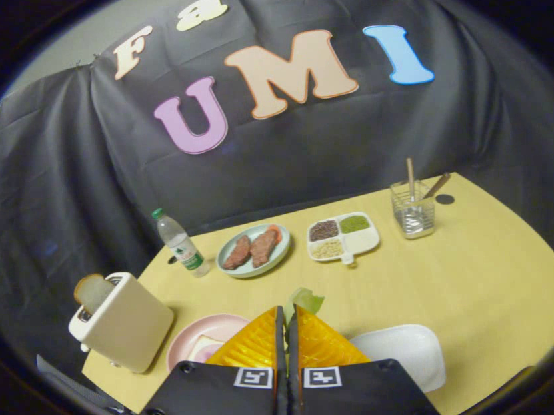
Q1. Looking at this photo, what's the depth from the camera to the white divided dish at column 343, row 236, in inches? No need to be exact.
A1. 19 inches

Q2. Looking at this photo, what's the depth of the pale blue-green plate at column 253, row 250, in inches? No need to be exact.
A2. 22 inches

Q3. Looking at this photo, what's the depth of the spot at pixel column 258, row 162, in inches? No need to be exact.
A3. 30 inches

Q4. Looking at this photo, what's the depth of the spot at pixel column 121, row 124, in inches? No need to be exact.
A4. 29 inches

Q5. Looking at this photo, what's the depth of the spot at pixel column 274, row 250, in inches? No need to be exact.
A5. 22 inches

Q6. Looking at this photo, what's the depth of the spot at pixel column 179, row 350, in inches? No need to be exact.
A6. 11 inches

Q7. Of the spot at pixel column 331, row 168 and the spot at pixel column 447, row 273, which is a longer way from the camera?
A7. the spot at pixel column 331, row 168

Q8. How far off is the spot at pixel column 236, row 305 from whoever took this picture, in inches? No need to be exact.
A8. 16 inches

